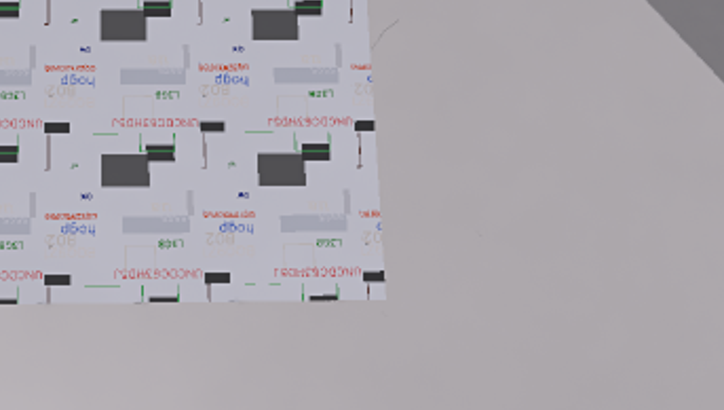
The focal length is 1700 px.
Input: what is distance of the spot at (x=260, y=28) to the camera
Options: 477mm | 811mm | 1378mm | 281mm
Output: 811mm
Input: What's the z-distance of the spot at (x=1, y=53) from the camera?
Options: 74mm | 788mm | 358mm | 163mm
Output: 788mm
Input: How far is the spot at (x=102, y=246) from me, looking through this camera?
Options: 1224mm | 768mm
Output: 768mm
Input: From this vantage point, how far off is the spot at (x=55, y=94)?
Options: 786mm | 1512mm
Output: 786mm
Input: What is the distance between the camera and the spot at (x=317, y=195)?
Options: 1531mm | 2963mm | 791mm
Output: 791mm
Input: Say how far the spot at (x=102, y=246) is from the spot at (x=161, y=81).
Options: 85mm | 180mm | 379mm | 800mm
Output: 85mm
